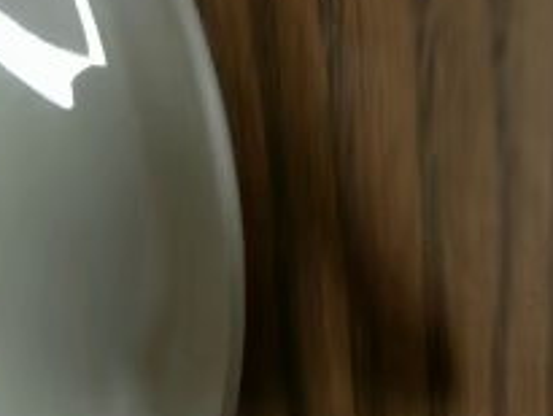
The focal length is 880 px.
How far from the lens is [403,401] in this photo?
0.367 feet

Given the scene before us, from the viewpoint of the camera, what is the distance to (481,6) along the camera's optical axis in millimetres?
94

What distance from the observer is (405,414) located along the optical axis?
0.369ft

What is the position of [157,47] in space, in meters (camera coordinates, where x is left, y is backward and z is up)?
(0.013, -0.098, 0.018)

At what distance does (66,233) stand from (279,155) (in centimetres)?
2.8

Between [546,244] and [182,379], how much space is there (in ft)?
0.16

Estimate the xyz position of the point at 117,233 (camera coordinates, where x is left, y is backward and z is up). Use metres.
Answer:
(0.019, -0.107, -0.003)

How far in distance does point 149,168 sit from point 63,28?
19mm

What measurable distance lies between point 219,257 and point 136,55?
2.6 centimetres

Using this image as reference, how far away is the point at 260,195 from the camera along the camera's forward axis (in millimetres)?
104

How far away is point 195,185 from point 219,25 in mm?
19

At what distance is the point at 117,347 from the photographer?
112mm

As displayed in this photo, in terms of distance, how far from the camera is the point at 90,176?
0.341ft

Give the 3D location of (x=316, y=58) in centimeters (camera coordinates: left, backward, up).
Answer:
(-0.5, -9.7, 1.7)

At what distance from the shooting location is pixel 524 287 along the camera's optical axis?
105 millimetres

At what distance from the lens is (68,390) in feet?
0.38

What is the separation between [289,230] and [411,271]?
0.051 feet

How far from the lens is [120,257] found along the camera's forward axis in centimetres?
10.8
